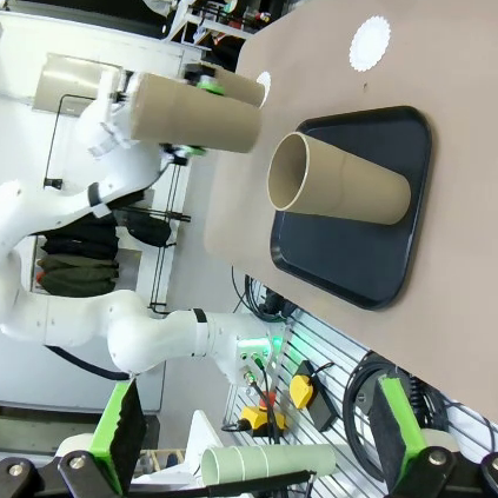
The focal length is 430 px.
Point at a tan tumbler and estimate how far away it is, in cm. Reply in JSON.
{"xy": [316, 178], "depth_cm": 41.4}
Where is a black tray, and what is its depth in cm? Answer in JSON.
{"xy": [357, 260], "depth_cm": 57.0}
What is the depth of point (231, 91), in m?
0.868
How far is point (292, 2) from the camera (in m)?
2.660
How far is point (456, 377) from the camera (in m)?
0.398
